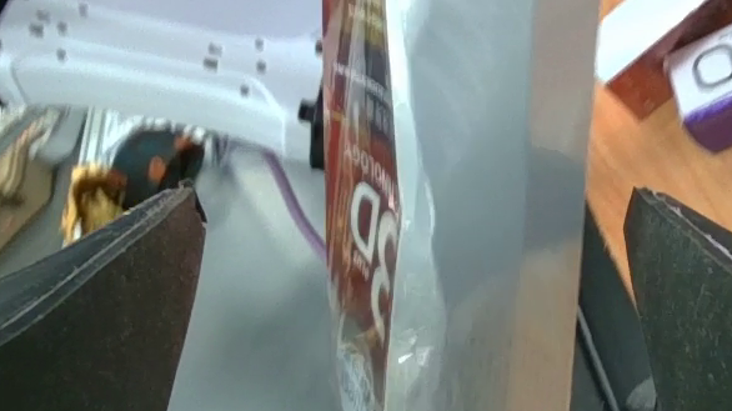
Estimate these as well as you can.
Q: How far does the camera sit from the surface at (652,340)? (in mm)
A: 134 millimeters from the camera.
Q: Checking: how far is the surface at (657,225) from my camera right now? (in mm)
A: Close to 129 millimeters.
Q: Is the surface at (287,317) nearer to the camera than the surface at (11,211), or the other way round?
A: Looks like the surface at (287,317).
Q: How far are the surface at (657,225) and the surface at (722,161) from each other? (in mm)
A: Somewhere around 355 millimeters.
